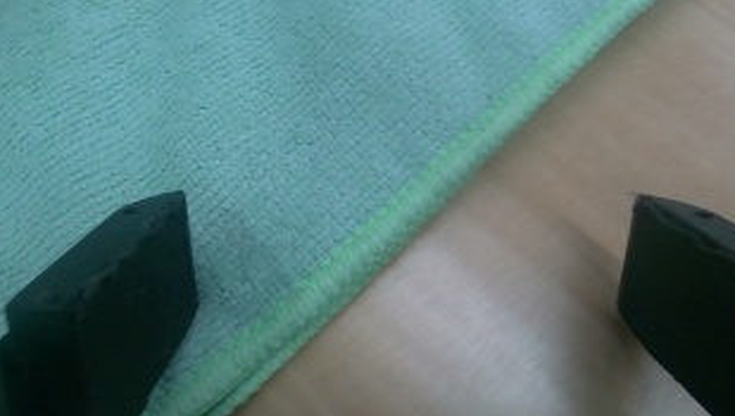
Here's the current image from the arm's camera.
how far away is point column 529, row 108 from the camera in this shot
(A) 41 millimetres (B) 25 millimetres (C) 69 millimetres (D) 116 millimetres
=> D
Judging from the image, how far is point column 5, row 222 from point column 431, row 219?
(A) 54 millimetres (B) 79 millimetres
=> B
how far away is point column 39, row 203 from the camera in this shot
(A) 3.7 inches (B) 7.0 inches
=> A
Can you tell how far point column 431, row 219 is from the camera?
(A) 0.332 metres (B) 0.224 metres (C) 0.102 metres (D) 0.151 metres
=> C
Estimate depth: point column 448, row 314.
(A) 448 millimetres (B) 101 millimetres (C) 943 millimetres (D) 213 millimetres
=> B
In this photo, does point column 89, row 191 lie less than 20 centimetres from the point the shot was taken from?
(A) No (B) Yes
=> B
